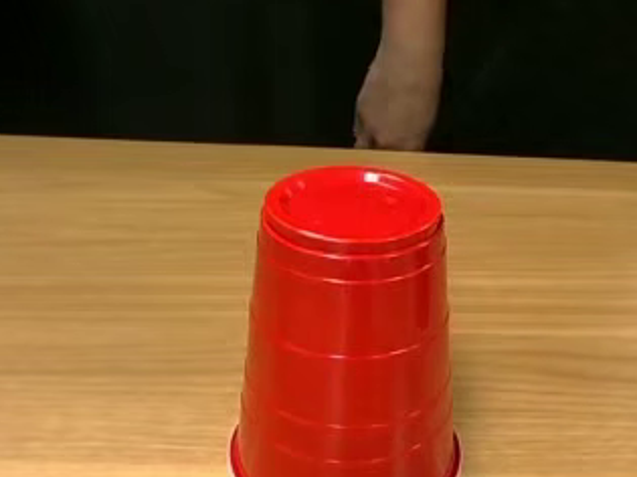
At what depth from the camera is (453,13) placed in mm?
686

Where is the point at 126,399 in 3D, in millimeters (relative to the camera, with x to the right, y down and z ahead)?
(-84, 71, 353)

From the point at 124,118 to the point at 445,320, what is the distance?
48.6cm

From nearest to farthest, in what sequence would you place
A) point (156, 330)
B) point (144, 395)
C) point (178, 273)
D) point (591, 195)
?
point (144, 395)
point (156, 330)
point (178, 273)
point (591, 195)

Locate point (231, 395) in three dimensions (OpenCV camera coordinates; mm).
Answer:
(-38, 71, 356)

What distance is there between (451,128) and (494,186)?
0.532 feet

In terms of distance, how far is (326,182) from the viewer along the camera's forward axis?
0.934 feet

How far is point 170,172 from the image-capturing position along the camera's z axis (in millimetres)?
572

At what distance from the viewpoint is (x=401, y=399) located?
271 millimetres

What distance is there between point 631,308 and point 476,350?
4.07 inches

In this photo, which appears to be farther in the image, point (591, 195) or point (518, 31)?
point (518, 31)

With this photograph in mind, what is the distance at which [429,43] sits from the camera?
0.673 meters

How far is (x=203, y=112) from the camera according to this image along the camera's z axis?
0.703 m

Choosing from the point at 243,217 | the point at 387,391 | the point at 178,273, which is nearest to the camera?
the point at 387,391

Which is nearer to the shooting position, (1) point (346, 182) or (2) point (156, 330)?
(1) point (346, 182)

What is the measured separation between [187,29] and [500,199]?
0.302 metres

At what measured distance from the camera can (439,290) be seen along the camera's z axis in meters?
0.272

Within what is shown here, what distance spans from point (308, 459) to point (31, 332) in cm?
18.5

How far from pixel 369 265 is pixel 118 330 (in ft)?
0.629

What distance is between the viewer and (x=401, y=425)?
27.4cm

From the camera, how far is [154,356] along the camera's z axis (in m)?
0.381

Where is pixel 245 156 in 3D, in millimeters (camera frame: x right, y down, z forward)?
(-53, -60, 602)

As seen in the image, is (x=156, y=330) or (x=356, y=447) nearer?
(x=356, y=447)
